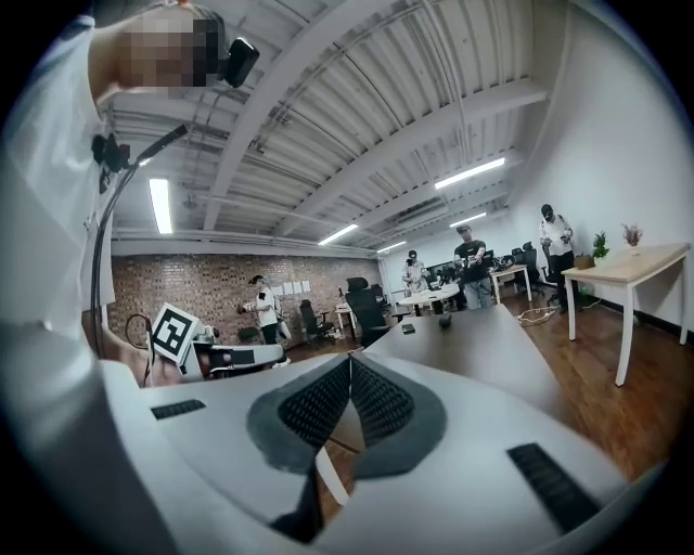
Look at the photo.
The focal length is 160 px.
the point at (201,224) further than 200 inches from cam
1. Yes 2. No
2.
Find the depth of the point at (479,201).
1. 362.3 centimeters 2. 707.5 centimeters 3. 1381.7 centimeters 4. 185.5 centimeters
1.
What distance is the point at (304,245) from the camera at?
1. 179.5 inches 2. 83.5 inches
1.
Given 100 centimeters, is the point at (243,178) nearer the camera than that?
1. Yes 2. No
2.
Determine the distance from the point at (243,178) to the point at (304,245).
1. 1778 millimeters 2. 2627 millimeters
2.
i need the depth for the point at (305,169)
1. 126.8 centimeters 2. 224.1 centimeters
2.
